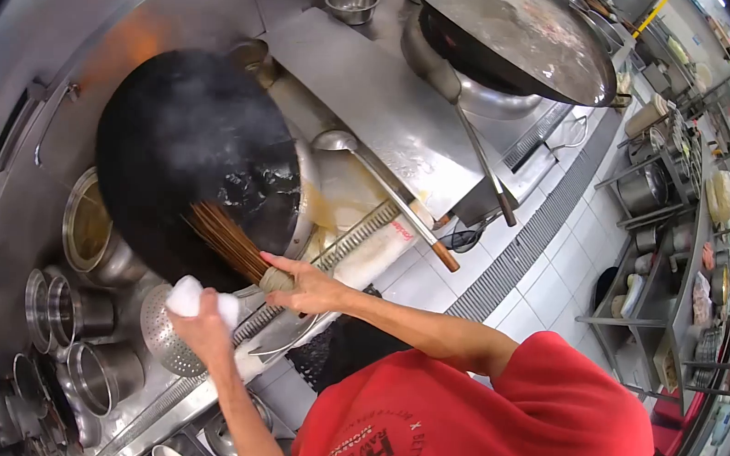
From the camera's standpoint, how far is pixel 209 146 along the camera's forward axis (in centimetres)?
50.1

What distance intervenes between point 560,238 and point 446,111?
130.1 centimetres

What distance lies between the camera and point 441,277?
56.56 inches

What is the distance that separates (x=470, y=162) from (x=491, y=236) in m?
0.831

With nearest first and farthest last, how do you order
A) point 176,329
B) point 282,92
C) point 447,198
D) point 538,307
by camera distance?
1. point 176,329
2. point 447,198
3. point 282,92
4. point 538,307

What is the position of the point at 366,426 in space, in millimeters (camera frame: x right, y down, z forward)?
(2, 231, 272)

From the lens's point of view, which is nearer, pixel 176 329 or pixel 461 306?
pixel 176 329

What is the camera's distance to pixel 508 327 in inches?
53.23

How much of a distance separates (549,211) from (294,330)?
1651mm

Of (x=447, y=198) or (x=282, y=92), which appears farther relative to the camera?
(x=282, y=92)

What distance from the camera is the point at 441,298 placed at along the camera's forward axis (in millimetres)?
1447

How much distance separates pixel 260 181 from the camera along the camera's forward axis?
0.591 metres

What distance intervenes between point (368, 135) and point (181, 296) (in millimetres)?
603

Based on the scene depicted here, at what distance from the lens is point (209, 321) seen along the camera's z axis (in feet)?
0.975

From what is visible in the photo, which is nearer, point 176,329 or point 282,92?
point 176,329

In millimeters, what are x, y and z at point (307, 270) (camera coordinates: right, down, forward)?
(-82, 61, 399)

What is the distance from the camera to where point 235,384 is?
0.298 meters

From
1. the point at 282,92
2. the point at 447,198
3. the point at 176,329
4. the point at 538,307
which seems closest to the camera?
the point at 176,329

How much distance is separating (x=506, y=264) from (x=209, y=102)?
5.159 feet

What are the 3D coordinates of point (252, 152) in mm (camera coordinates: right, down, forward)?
(-245, -167, 569)

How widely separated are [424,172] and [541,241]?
124.9 cm

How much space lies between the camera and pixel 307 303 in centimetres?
36.7

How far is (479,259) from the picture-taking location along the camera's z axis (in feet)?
4.737
